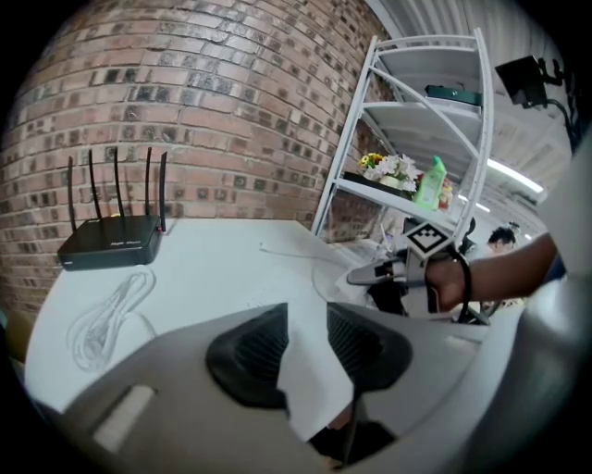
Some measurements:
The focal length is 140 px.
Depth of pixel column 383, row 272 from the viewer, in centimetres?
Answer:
~21.2 cm
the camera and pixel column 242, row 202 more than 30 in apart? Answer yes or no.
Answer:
no
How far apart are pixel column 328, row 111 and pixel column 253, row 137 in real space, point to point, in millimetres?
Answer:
~377 mm
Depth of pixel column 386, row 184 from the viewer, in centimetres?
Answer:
~55.5 cm
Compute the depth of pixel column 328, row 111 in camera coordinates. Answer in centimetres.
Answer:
~50.3 cm
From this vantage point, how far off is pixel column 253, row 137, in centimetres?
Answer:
~41.4 cm
